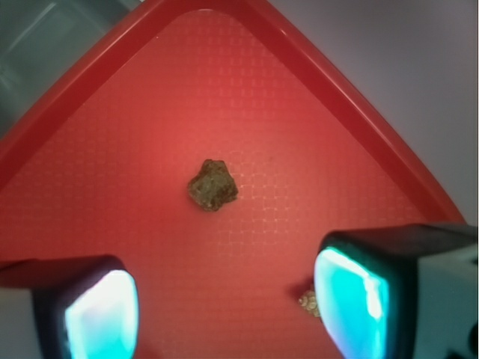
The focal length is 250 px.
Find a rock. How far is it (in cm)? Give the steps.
Location: (213, 185)
Endpoints: (190, 197), (230, 174)
Span in the image = √((230 - 190)² + (197 - 174)²) = 46 px
True span ≈ 3.1 cm
Distance = focal length · true span / span in the image = 250 · 3.1 / 46 = 16.8 cm
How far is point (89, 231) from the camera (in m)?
0.174
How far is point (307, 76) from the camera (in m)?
0.181
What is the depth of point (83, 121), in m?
0.177
